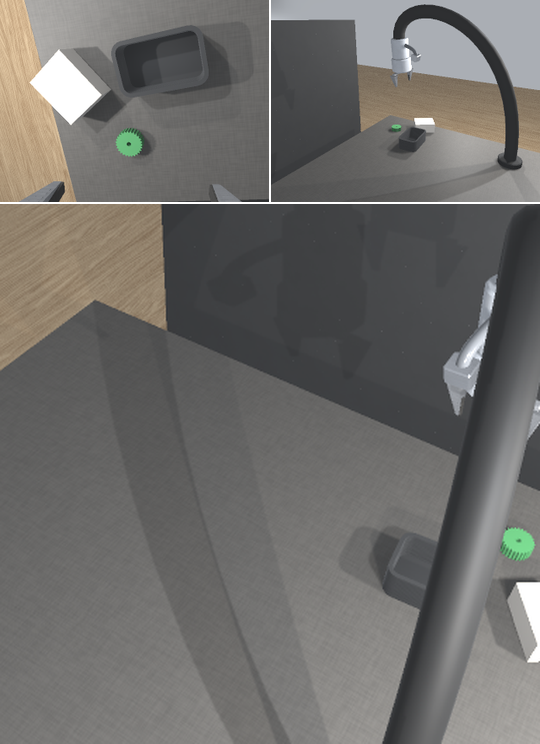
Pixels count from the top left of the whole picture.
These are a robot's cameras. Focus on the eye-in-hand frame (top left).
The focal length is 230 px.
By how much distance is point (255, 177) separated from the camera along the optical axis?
39.0cm

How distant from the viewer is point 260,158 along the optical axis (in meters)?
0.38

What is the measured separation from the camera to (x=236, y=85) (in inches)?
14.15

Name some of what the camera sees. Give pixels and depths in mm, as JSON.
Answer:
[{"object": "box", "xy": [70, 84], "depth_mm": 377}, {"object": "gear", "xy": [129, 142], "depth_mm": 409}, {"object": "tray", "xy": [160, 61], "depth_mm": 376}]

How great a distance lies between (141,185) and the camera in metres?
0.45

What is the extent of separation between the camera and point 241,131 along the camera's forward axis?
37.6cm

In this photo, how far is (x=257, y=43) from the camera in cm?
33.7

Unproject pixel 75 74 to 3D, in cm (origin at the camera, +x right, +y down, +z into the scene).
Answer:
(-8.9, -4.0, 37.1)

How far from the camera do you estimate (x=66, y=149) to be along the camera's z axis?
46.5cm

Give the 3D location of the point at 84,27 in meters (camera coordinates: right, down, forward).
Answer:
(-0.080, -0.121, 0.395)

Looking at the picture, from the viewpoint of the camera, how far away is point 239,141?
38.1cm
